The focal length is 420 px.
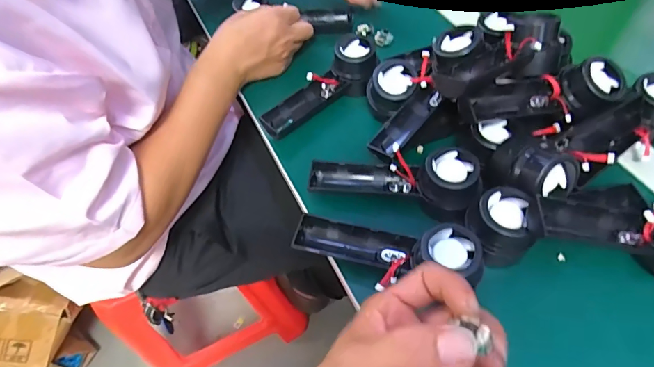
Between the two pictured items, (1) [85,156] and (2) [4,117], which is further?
(1) [85,156]

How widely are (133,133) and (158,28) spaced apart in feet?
0.490

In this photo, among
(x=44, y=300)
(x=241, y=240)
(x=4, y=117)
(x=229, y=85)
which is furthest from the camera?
(x=44, y=300)

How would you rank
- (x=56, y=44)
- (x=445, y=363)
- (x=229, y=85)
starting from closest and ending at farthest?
(x=445, y=363) < (x=56, y=44) < (x=229, y=85)

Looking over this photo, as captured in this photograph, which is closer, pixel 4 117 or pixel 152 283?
pixel 4 117

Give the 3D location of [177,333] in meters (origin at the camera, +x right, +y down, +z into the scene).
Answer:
(-0.364, 0.366, 1.016)

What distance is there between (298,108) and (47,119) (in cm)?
24.8

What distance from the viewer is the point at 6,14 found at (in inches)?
11.65

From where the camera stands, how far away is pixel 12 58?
287 mm

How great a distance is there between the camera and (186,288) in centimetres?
60.2

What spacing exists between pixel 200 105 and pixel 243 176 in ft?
0.518

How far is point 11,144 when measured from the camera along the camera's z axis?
0.983ft

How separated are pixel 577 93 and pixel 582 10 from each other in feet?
5.254

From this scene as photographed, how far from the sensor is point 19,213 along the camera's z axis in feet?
1.114

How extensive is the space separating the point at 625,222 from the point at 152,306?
61.7 centimetres

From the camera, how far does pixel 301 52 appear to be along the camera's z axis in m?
0.553

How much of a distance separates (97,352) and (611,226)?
44.59 inches

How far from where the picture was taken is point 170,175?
434 mm

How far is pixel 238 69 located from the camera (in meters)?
0.482

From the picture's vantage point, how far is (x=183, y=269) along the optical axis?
0.584m

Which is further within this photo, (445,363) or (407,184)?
(407,184)

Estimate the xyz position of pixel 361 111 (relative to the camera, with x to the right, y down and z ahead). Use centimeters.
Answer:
(4.2, -8.9, 51.3)

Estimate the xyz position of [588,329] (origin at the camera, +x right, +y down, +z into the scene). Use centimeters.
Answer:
(21.1, 11.8, 33.7)
